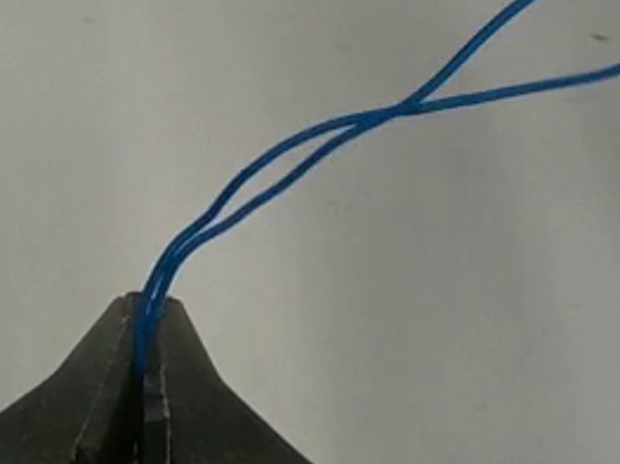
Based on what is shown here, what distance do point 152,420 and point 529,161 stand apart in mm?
412

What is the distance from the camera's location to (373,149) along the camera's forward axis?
46.3 cm

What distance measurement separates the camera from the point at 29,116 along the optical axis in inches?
16.62

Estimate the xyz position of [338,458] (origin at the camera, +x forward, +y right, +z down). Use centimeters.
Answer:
(38.7, 1.1, 9.3)

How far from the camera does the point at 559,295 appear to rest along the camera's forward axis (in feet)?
1.48

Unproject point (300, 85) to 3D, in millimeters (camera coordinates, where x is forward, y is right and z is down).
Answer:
(469, -6, -74)

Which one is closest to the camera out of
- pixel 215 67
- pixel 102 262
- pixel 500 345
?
pixel 102 262

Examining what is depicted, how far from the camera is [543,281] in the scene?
452mm

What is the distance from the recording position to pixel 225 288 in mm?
408

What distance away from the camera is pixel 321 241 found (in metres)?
0.43

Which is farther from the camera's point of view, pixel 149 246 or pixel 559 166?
pixel 559 166

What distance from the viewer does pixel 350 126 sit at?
463mm

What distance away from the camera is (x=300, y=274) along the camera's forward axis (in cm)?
42.1

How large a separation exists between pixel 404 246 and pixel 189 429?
0.36 meters

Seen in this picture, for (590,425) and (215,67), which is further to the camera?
(215,67)

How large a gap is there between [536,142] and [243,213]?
16.3 cm

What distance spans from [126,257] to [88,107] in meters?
0.08
